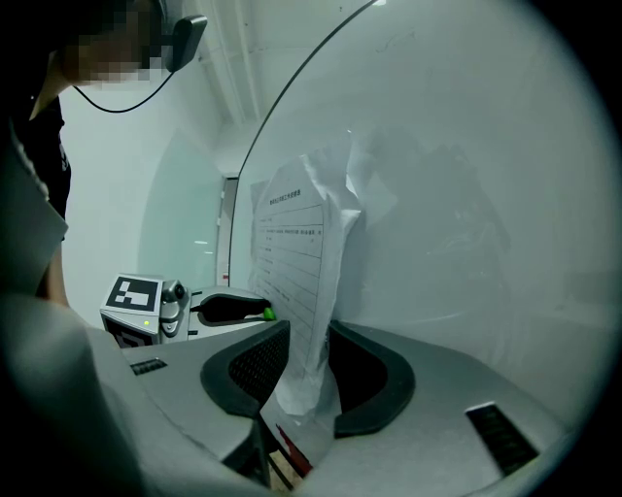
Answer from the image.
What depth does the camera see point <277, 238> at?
185 mm
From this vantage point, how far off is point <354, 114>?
99 mm
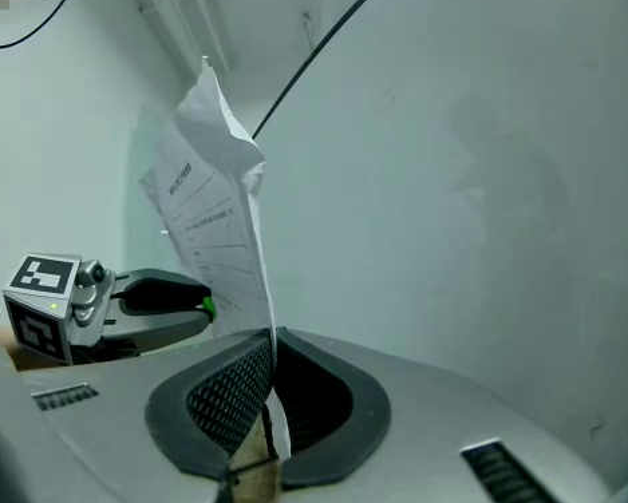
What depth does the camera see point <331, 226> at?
399 mm
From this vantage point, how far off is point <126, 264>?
919 mm
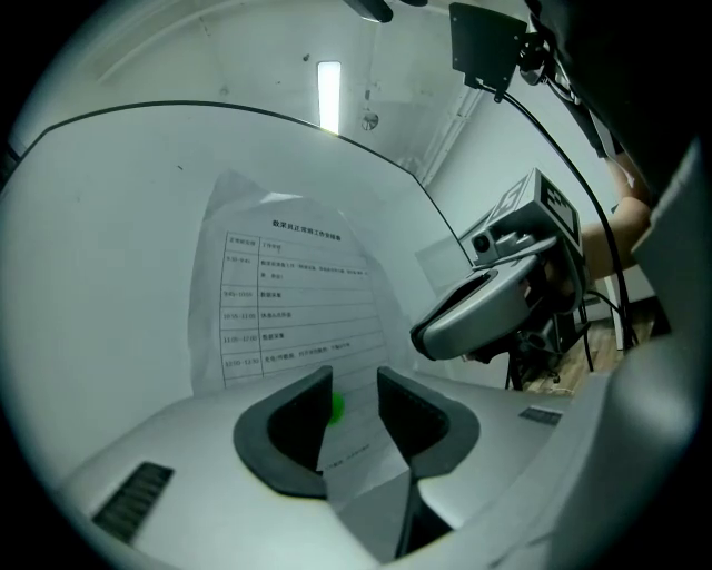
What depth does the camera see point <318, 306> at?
147 mm
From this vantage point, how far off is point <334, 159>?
289 mm
